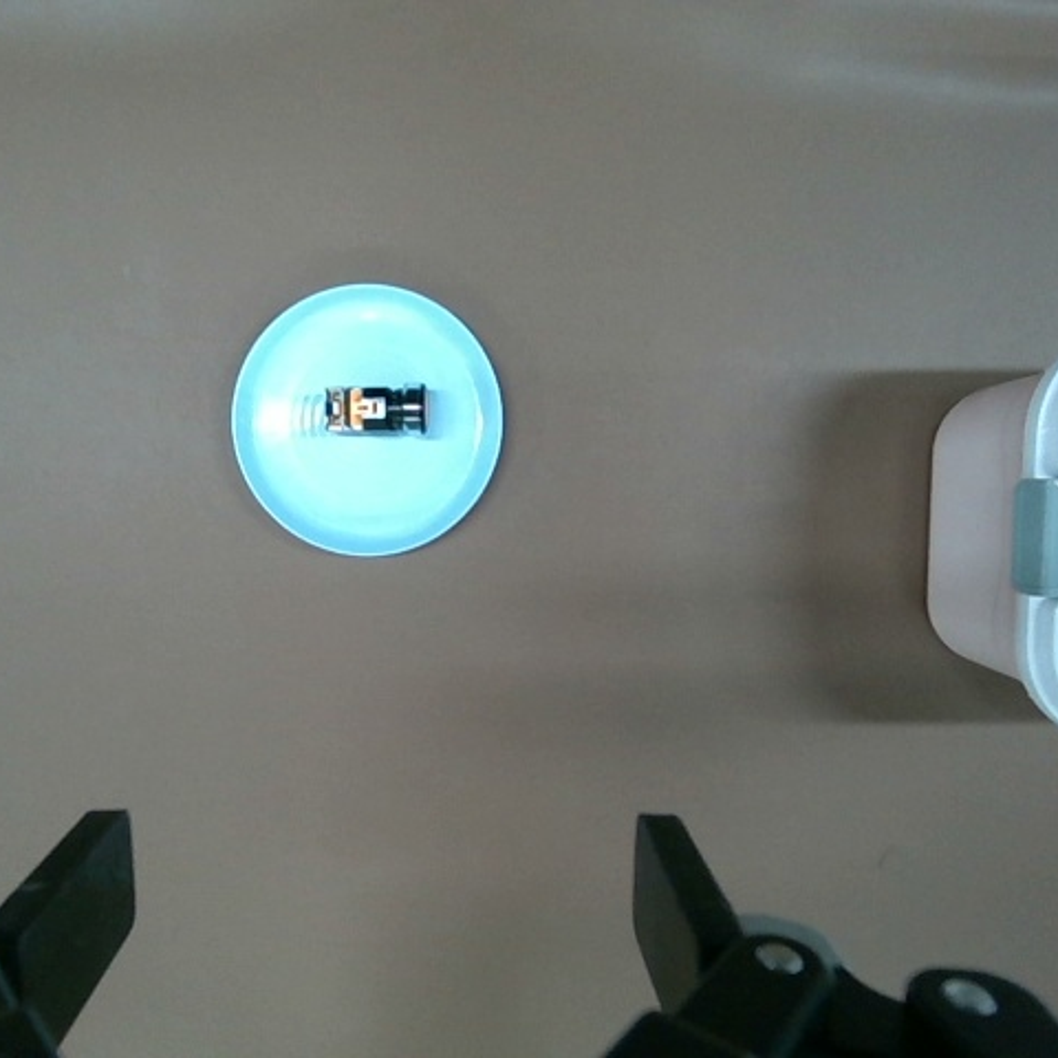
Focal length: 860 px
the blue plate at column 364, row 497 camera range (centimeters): 60.2
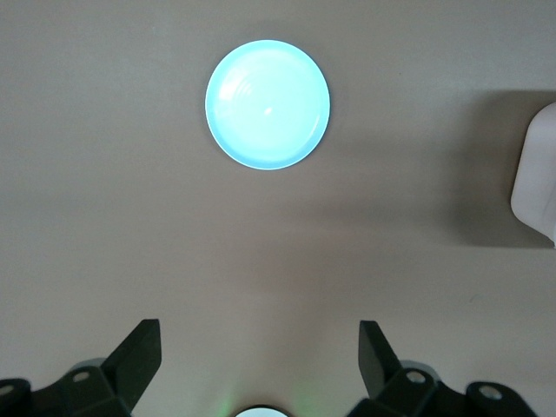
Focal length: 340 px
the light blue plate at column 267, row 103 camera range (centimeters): 51.0
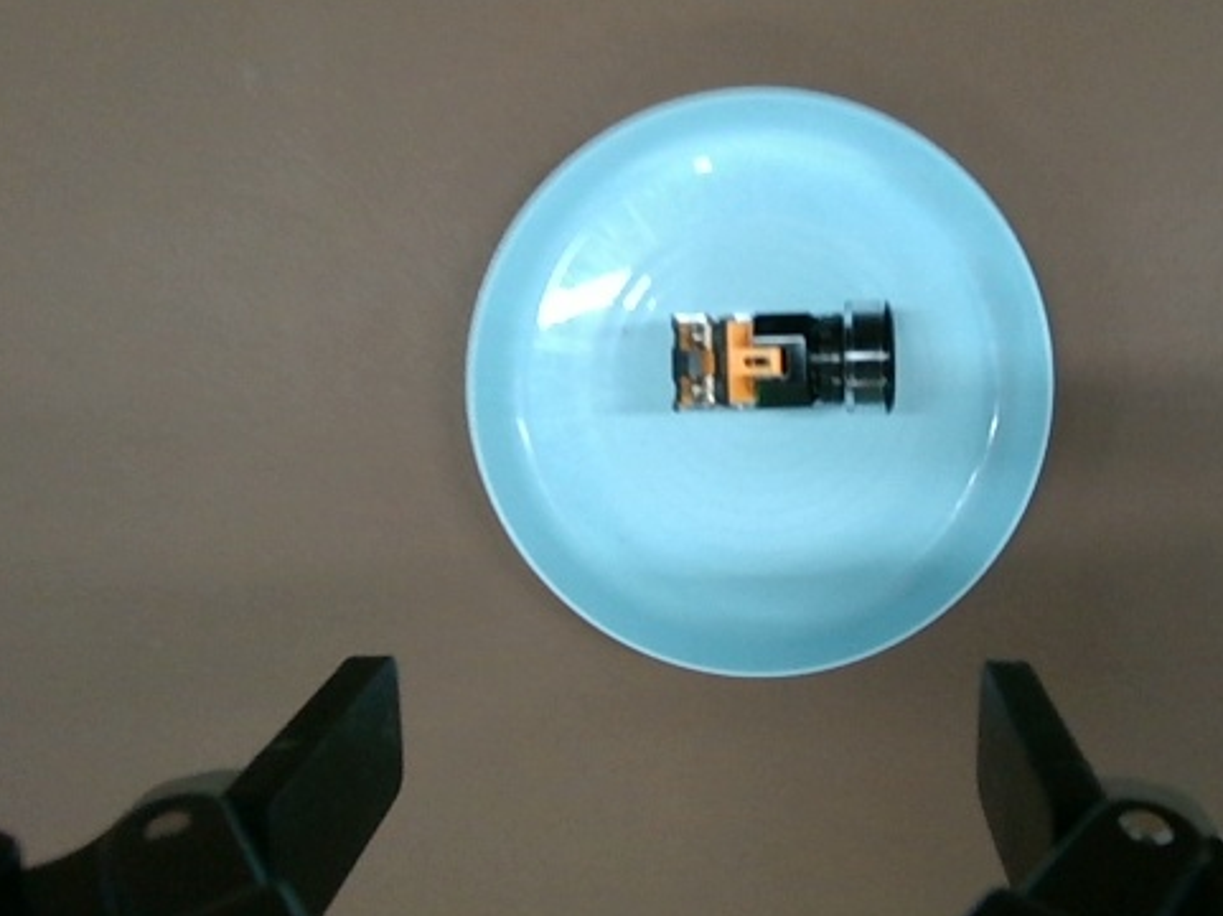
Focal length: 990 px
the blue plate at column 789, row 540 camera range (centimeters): 32.6
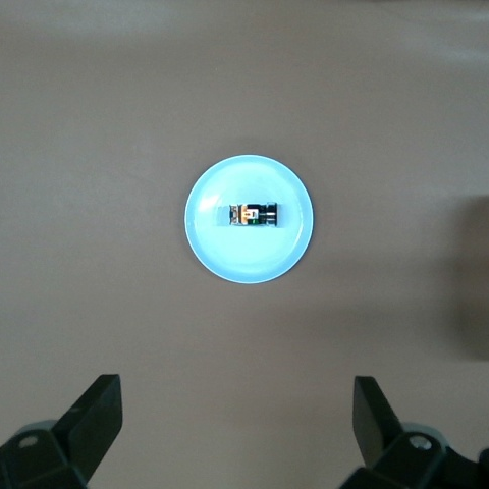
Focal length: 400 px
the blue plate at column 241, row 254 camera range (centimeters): 58.7
